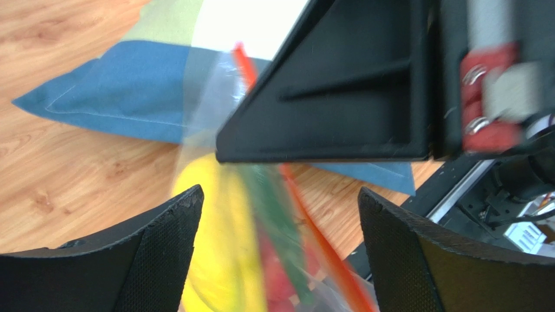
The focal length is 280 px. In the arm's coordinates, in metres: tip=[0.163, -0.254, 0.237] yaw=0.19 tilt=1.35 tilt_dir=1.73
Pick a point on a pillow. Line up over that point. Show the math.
Pillow: pixel (118, 96)
Going straight down, the gripper lands at: (280, 194)
Offset right in the image: about -0.159 m
Offset up in the image: about 0.138 m
Image right, in the arm's axes = (cos(yaw), sin(yaw)) = (cos(0.19), sin(0.19)) = (0.982, 0.189)
Image up, in the arm's axes = (-sin(yaw), cos(yaw)) = (-0.189, 0.982)
Move = offset right * image right + offset up * image up = -0.159 * (0.982, 0.189) + 0.138 * (-0.189, 0.982) = (-0.182, 0.105) m
New position = tip + move = (0.163, -0.254) + (-0.182, 0.105) = (-0.019, -0.149) m
Length of the move = sqrt((-0.182)^2 + 0.105^2) = 0.210 m
Lined up to begin with (within 0.02 m)? 0.210 >= 0.02, so no
